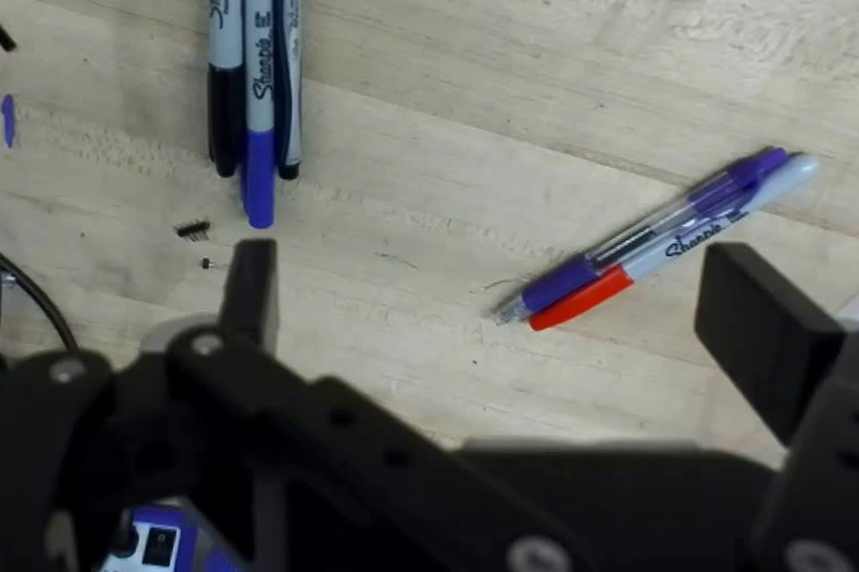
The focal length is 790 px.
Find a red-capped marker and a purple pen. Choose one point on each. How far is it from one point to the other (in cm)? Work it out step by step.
Red-capped marker: pixel (665, 245), depth ≈ 33.2 cm
Purple pen: pixel (613, 245), depth ≈ 34.2 cm
Offset across the image ≈ 1.9 cm
Depth offset = 34.2 - 33.2 = 1.0 cm
Distance = √(offset across the image² + depth offset²) = √(1.9² + 1.0²) = 2.1 cm
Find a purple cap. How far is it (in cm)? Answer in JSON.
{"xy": [260, 178], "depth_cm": 31.5}
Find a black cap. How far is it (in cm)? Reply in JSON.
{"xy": [226, 118], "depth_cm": 29.9}
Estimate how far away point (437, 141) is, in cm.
31.8
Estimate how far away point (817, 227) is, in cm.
33.8
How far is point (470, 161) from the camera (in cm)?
32.3
